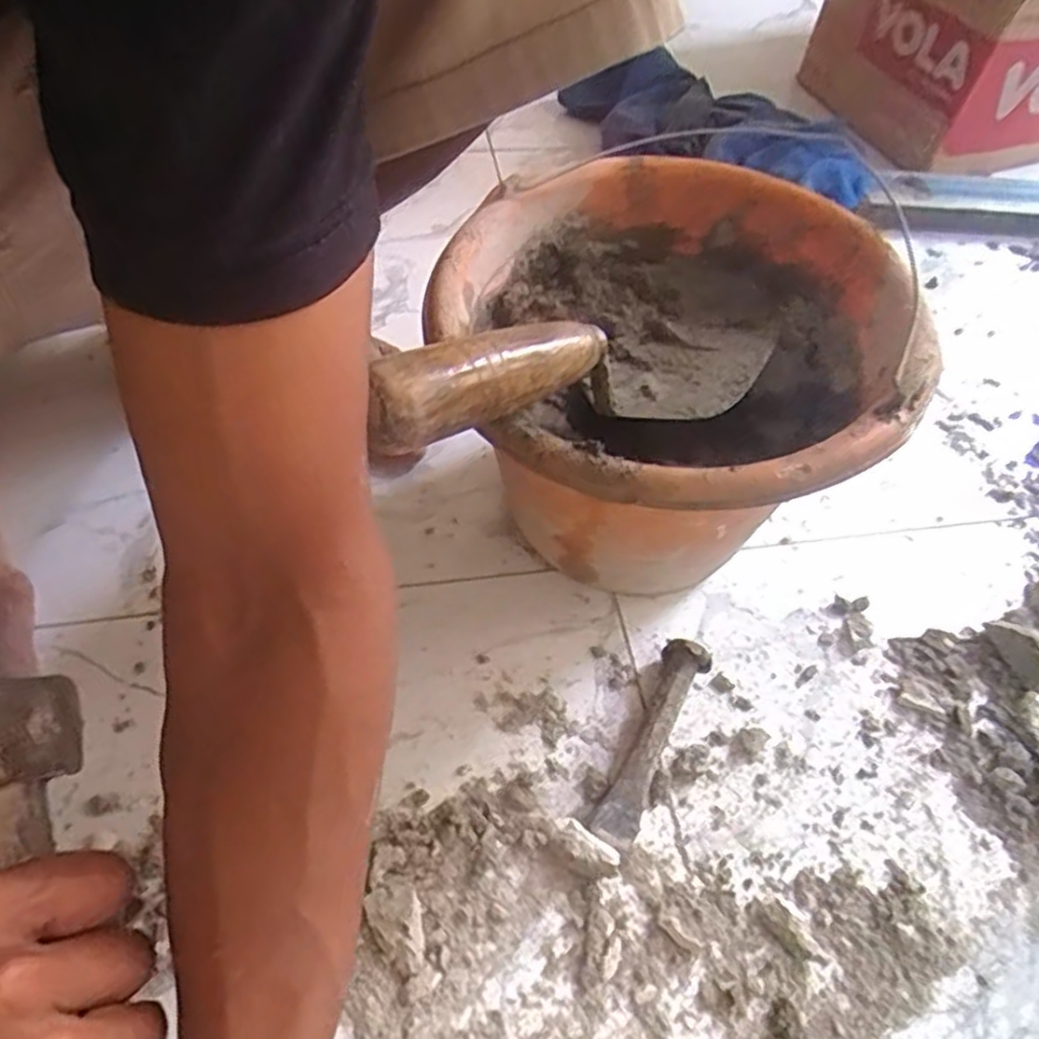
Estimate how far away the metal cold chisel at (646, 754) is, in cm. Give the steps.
Endpoints: (695, 641), (605, 842)
Real size ≈ 11.8 cm
Size in pixels = sqrt((695 - 605)^2 + (842 - 641)^2) = 220 px
Focal length ≈ 750 px
Depth = focal length * real size / size in pixels = 750 * 11.8 / 220 = 40.2 cm
